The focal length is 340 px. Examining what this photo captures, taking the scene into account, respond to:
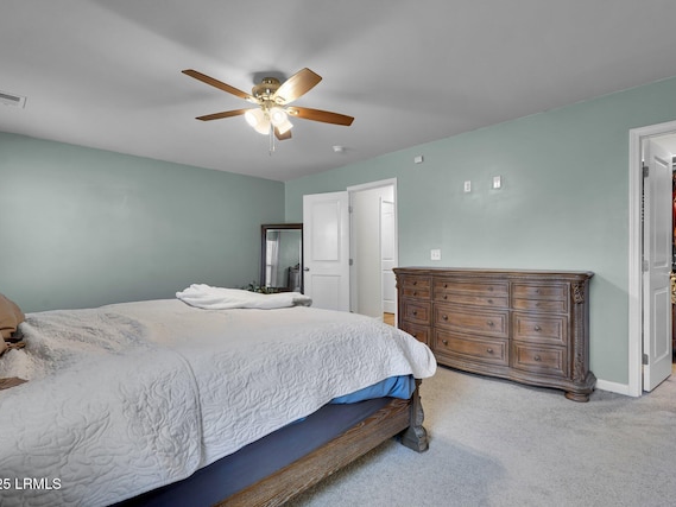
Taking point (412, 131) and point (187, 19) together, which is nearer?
point (187, 19)

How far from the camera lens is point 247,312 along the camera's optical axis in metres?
2.13

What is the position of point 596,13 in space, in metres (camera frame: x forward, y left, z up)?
(1.72, -1.33, 1.23)

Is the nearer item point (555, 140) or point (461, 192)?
point (555, 140)

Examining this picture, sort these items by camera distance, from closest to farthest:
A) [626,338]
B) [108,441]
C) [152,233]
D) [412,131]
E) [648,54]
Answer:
1. [108,441]
2. [648,54]
3. [626,338]
4. [412,131]
5. [152,233]

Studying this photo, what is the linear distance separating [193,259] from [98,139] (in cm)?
173

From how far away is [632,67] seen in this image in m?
2.22

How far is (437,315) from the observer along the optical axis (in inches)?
129

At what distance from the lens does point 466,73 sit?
2295 millimetres

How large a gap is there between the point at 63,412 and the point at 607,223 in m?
3.41

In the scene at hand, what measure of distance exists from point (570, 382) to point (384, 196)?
13.8 feet

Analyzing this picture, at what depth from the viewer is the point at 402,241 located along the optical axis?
4.11 meters

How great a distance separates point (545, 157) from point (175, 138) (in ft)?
11.7

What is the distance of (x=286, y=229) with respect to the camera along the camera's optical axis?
5383 mm

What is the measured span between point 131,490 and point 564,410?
8.65 feet

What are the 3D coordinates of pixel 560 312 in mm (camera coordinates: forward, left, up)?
(2581, -1708, -456)

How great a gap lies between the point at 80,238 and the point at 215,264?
1564 mm

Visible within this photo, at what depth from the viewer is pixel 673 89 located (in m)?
2.36

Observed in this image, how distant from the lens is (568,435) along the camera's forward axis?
6.76ft

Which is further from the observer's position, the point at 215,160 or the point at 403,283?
the point at 215,160

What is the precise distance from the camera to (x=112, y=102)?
275cm

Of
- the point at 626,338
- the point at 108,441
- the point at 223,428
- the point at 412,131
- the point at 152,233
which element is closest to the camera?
the point at 108,441

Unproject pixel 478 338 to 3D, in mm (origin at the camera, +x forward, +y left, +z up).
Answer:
(2979, -1237, -752)
